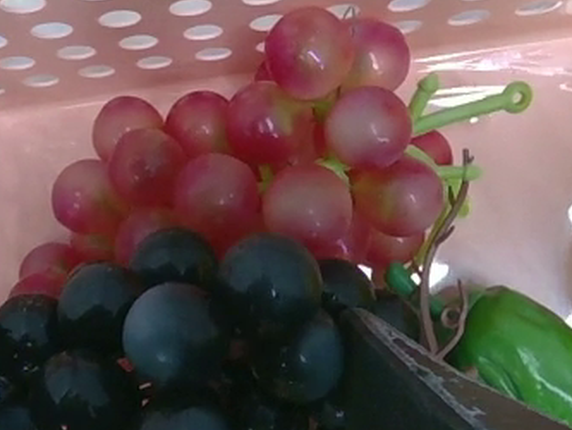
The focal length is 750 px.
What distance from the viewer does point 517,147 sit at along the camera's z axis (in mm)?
198

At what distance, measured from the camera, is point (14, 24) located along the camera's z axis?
14.6 centimetres

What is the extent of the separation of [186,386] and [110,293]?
2.1cm

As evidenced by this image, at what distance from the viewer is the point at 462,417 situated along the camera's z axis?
0.09 meters

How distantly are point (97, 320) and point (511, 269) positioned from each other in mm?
113

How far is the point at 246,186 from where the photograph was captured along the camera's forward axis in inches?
6.21

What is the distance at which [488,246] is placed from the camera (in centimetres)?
19.7

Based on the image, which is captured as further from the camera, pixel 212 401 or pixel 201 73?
pixel 201 73

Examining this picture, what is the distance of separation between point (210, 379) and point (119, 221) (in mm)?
57

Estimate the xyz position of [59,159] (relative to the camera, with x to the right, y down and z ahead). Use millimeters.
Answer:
(-64, -16, 204)

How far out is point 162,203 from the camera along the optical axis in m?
0.17

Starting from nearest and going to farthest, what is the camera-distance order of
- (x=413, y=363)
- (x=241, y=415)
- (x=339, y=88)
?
(x=413, y=363) < (x=241, y=415) < (x=339, y=88)

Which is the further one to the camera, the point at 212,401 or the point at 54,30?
the point at 54,30

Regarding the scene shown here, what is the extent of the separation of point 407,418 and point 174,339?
3.8cm

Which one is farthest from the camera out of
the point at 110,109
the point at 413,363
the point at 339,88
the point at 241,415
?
the point at 110,109

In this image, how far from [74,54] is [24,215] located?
0.06 m

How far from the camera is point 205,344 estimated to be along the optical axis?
12.2 centimetres

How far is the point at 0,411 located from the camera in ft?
0.42

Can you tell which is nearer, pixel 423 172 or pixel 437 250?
pixel 423 172

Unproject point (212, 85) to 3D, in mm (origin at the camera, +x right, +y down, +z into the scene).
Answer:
(-21, -35, 202)

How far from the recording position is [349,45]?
6.37 inches

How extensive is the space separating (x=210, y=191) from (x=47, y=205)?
0.229ft

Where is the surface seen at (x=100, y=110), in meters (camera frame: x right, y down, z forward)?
(-0.047, -0.026, 0.184)
